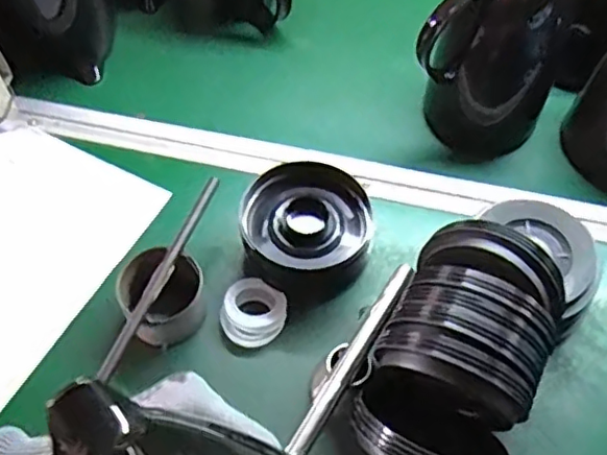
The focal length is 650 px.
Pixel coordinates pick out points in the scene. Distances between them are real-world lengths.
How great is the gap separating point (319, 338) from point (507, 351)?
0.178 m

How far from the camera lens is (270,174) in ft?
2.068

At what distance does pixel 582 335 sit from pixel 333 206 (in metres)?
0.262

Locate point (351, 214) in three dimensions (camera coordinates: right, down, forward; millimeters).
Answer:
(46, -12, 623)

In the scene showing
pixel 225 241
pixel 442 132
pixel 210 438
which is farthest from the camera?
pixel 442 132

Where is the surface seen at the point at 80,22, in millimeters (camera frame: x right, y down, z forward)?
(-273, -251, 806)

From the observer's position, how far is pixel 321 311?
62.6 cm

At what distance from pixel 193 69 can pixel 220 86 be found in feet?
0.125

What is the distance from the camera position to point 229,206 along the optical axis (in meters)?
0.673

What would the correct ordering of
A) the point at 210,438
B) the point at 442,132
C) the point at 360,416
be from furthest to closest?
the point at 442,132
the point at 360,416
the point at 210,438

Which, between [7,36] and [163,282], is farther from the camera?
[7,36]

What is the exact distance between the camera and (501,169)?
2.442 feet

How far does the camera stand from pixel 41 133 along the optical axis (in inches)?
29.29

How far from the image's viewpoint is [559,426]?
0.564 meters

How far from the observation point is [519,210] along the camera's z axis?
609 mm

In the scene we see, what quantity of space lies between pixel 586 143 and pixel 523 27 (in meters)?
0.166

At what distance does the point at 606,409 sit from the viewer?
57.0 cm

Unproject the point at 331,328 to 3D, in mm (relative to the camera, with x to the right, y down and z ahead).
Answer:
(26, 95, 614)

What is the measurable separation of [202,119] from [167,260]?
29.4 cm

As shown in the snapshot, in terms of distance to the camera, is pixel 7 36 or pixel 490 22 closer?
pixel 490 22

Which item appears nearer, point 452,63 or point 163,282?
point 163,282

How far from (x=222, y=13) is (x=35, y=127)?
0.291 metres

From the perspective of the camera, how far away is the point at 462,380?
0.490 metres
